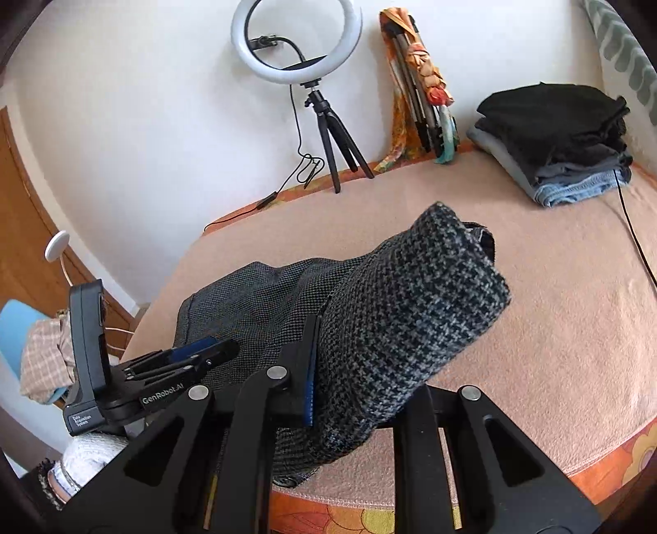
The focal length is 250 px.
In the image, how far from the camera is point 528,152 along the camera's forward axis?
0.784 ft

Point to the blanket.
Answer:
(554,308)

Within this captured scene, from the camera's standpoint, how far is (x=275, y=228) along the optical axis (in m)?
0.500

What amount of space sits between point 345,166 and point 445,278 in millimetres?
547

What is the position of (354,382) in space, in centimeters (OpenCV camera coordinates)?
(0.8, 3.6, 6.9)

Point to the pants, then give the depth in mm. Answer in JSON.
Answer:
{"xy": [411, 304], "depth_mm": 65}

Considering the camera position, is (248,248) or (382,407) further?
(248,248)

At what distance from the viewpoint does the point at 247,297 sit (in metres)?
0.318

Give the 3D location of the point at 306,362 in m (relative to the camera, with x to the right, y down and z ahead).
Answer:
(-0.008, 0.035, 0.082)

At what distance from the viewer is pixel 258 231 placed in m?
0.519

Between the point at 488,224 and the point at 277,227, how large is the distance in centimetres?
37.9

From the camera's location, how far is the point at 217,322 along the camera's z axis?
0.314 meters

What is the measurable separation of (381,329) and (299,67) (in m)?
0.483

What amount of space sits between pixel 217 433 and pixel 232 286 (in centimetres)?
30.3

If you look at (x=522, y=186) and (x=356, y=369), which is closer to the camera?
(x=356, y=369)

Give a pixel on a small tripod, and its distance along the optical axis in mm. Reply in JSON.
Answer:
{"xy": [325, 119], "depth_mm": 434}

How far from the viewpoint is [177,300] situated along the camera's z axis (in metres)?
0.446

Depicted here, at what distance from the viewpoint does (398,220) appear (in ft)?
1.178

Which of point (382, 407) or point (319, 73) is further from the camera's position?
point (319, 73)

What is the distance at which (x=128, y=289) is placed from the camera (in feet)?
4.193
